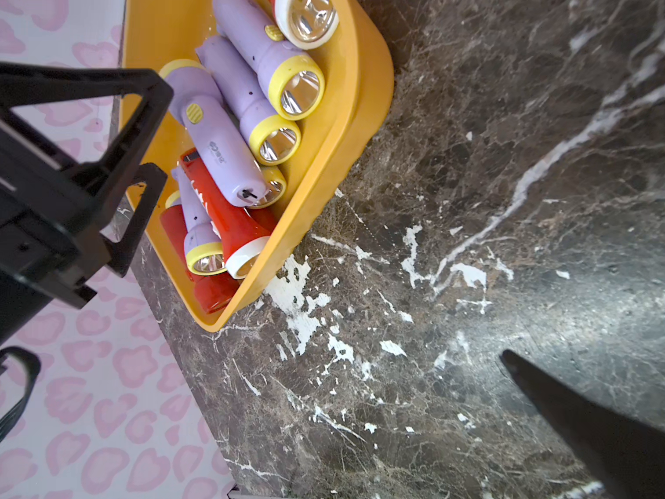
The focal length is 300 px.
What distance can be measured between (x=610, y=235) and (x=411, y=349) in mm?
149

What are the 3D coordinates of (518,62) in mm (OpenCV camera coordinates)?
(115, -107, 170)

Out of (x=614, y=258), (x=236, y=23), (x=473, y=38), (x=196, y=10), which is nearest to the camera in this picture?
(x=614, y=258)

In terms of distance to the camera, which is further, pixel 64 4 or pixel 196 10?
pixel 64 4

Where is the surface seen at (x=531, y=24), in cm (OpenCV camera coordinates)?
(11.7, -12.3, 16.2)

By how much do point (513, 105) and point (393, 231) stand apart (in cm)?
11.6

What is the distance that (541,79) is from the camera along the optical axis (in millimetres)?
163

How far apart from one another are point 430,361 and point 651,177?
17.1 cm

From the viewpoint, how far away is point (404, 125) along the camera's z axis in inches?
8.80

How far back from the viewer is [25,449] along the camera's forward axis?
537 millimetres

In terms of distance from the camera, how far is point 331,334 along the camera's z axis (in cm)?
29.4

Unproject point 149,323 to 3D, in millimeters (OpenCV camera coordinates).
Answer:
(-407, 156, 712)

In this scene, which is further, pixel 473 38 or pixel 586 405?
pixel 473 38

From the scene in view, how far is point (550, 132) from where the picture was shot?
6.46 inches

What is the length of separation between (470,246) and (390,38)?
0.155 m

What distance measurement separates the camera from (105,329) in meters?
0.667

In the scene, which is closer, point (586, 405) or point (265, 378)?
point (586, 405)

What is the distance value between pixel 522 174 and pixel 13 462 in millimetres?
803

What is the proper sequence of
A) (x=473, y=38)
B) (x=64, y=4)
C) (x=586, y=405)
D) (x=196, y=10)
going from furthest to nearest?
1. (x=64, y=4)
2. (x=196, y=10)
3. (x=473, y=38)
4. (x=586, y=405)

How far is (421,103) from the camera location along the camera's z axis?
0.213 metres

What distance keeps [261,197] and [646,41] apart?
0.891ft

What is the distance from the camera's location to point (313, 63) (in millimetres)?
227

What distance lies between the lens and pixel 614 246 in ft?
0.502
